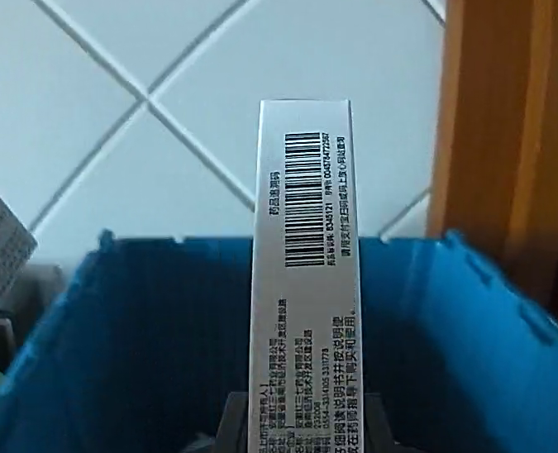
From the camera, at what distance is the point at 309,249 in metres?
0.11

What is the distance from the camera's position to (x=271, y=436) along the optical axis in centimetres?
9.3

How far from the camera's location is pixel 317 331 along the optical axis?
10.3 centimetres

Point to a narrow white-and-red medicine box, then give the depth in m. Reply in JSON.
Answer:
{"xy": [307, 373], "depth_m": 0.099}

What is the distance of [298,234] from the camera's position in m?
0.12

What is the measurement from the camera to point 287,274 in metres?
0.11

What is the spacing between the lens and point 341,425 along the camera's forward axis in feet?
0.31

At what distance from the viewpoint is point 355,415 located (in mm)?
95

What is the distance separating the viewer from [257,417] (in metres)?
0.10
